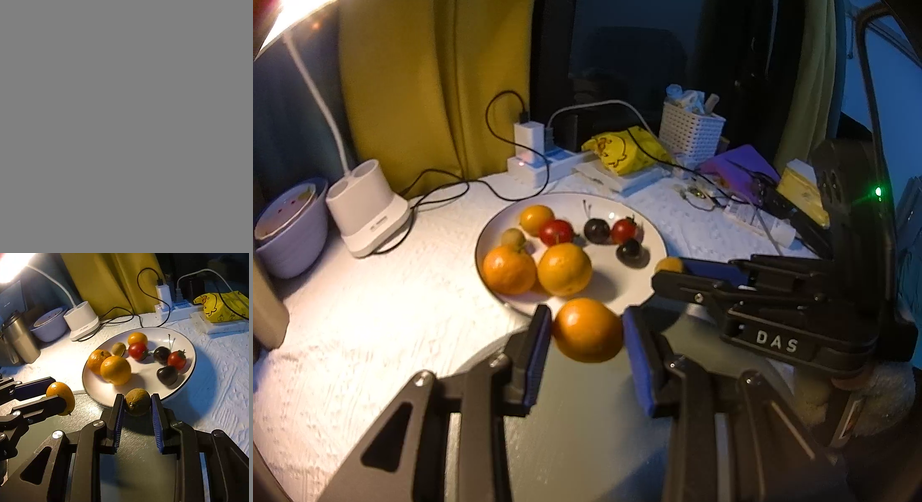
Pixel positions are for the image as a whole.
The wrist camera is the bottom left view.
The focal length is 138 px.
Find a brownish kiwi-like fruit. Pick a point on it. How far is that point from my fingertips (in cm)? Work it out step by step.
Where the fingertips would meet: pixel (138, 399), depth ~ 12.9 cm
Brownish kiwi-like fruit: pixel (137, 401), depth ~ 11.0 cm
Ahead = object depth - fingertip depth = 11.0 - 12.9 = -1.9 cm
Right of the fingertips ~ -0.1 cm
Down from the fingertips ~ -0.4 cm
Distance = sqrt(ahead**2 + right**2 + down**2) = sqrt((-1.9)**2 + (-0.1)**2 + (-0.4)**2) = 1.9 cm
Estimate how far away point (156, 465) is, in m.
0.114
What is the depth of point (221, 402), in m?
0.147
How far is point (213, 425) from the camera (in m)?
0.130
